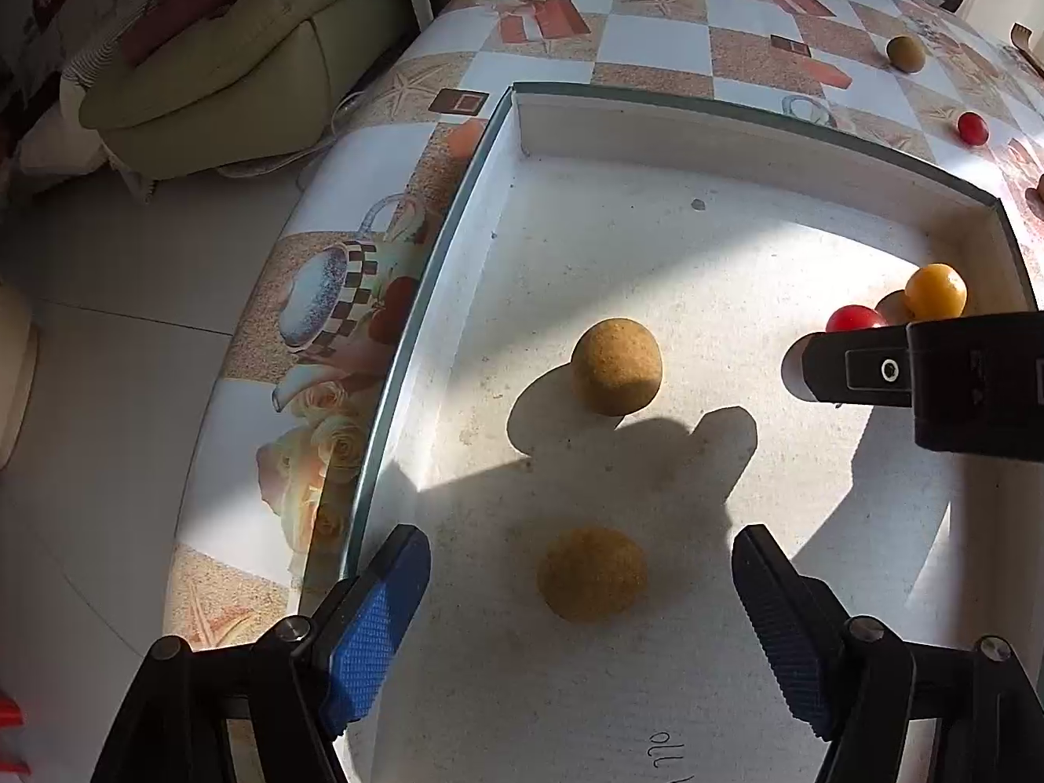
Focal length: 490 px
Which way would a fan aimed from the yellow tomato at [936, 292] at the round tan-yellow fruit at [591, 576] push the air, left or right as seen by the camera? Format: JSON
=> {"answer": "left"}
If I want a cropped picture showing the yellow tomato at [936, 292] without the round tan-yellow fruit at [591, 576], should I cut from the right or left side? Format: JSON
=> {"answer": "left"}
Scanning this photo from bottom to top, which do you reach first, the yellow tomato at [936, 292] or the round tan-yellow fruit at [591, 576]? Format: JSON
=> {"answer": "the round tan-yellow fruit"}
